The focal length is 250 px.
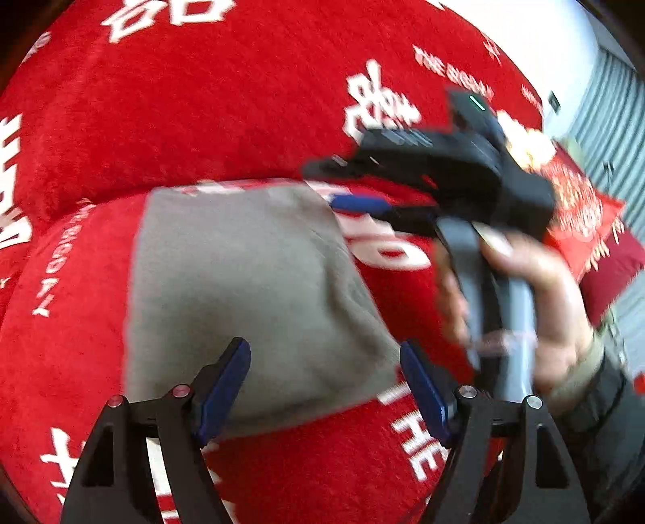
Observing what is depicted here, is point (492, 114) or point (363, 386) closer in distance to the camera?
point (492, 114)

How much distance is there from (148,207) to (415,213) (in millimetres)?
295

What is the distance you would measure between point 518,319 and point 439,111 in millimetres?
537

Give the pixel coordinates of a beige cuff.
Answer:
[581, 379]

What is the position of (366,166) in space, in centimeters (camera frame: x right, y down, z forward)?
(2.5, -6.6, 14.0)

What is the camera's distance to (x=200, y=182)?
0.363 metres

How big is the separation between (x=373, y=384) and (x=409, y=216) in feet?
0.470

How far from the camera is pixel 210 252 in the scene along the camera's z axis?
217mm

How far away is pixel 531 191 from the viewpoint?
94 millimetres

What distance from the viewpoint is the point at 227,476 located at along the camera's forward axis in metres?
0.123

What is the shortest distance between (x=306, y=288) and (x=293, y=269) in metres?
0.021

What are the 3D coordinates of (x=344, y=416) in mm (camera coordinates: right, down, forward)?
(16, 111, 174)

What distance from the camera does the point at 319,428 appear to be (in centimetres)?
16.4

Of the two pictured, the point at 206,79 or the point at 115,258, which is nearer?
the point at 115,258

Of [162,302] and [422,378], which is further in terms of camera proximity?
[162,302]

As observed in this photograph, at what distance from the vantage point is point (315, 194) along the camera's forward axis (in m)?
0.300

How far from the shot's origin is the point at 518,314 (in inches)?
3.97

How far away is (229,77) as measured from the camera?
10.06 inches

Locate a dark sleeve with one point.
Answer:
(605, 435)
